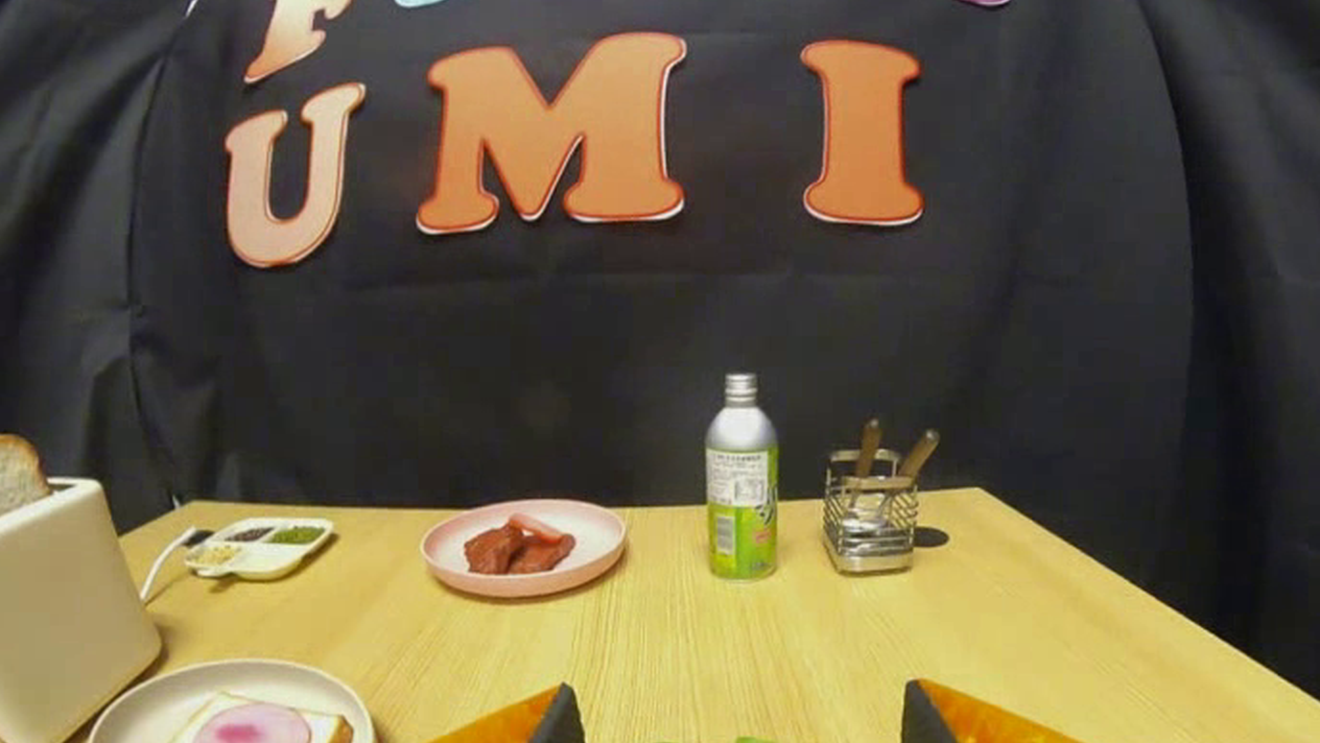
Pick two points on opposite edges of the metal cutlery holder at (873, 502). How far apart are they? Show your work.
Physical size ≈ 8.5 cm
Edge pixels: (824, 511), (918, 511)
Apparent size = 918 - 824 = 94 px
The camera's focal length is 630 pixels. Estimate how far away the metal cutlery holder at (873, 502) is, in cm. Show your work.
Distance from the camera = focal length * physical size / apparent size = 630 * 8.5 / 94 = 57.0 cm
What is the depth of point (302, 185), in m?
0.722
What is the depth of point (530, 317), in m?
0.790
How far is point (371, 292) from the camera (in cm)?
77.4
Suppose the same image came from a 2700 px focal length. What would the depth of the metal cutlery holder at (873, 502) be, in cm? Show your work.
Distance from the camera = focal length * physical size / apparent size = 2700 * 8.5 / 94 = 244.1 cm
